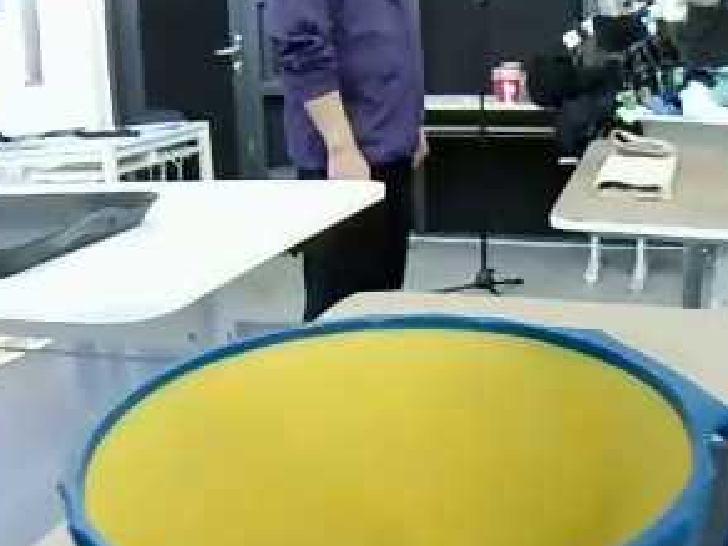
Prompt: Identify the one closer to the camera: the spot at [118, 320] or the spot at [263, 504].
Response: The spot at [263, 504]

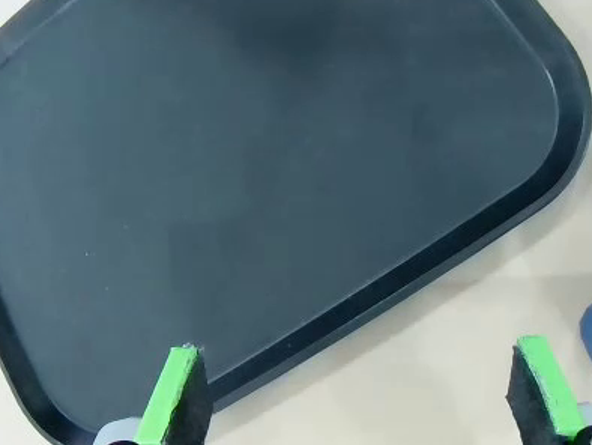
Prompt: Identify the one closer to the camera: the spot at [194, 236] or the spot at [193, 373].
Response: The spot at [193, 373]

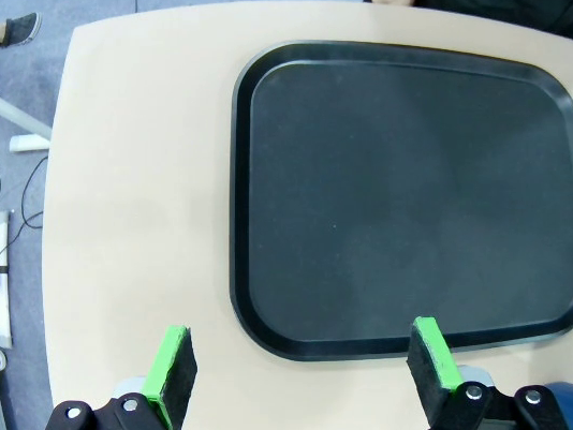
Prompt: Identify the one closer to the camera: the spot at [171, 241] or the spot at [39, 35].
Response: The spot at [171, 241]

